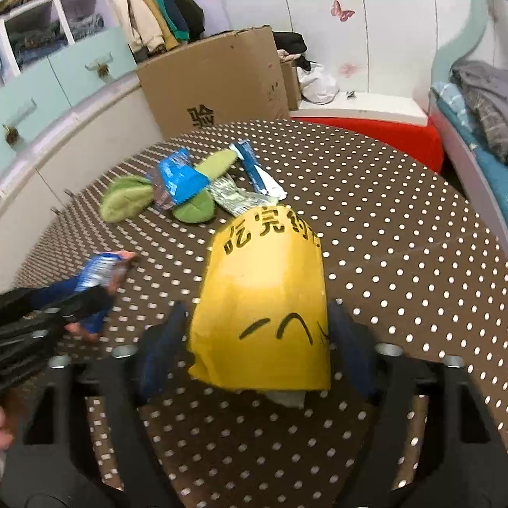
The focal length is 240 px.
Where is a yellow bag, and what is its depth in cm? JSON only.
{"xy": [258, 327], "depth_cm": 8.4}
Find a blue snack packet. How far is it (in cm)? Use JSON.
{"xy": [185, 182], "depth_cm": 18.9}
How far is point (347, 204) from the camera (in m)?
0.170
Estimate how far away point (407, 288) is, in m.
0.120
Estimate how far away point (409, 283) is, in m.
0.122
